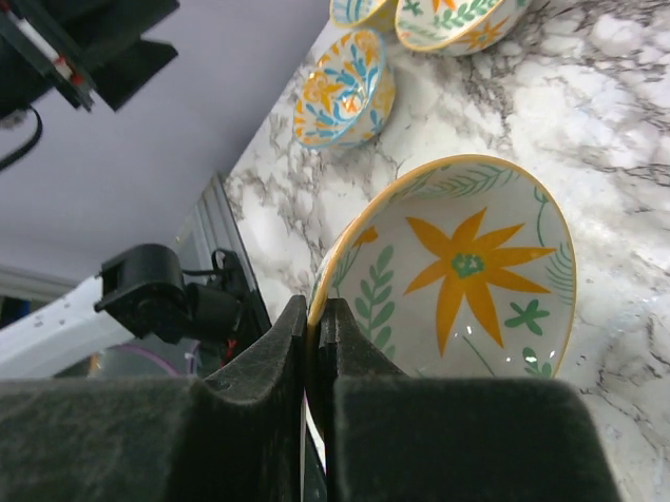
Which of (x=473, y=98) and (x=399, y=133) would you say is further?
(x=399, y=133)

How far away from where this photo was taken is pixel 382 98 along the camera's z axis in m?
0.357

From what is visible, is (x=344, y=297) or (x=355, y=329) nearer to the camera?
(x=355, y=329)

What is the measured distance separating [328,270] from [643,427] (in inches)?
7.21

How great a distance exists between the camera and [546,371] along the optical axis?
174 millimetres

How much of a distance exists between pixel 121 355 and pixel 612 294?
778 mm

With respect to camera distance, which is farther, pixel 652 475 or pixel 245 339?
pixel 245 339

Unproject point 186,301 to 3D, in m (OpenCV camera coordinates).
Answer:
(-0.150, 0.051, 0.419)

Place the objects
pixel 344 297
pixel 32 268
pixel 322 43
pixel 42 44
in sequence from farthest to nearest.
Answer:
pixel 32 268, pixel 322 43, pixel 42 44, pixel 344 297

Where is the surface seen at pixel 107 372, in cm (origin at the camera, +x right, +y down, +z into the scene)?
(-43.6, 23.3, 78.9)

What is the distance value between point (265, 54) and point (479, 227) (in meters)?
0.526

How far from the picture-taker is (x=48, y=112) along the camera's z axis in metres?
0.542

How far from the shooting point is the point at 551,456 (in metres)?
0.031

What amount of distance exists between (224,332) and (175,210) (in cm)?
31.9

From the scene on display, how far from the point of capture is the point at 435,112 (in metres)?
0.360

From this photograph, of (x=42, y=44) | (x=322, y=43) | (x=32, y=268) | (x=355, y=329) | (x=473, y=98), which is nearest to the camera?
(x=355, y=329)

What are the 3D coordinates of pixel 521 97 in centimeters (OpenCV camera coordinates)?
(13.6, -11.1, 29.9)

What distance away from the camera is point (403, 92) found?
39.8cm

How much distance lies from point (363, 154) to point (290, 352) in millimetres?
345

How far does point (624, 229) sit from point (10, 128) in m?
0.414

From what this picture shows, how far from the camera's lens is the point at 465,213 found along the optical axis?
0.540 ft

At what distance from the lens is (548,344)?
17.4 cm

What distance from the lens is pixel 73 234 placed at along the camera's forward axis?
66.0 cm
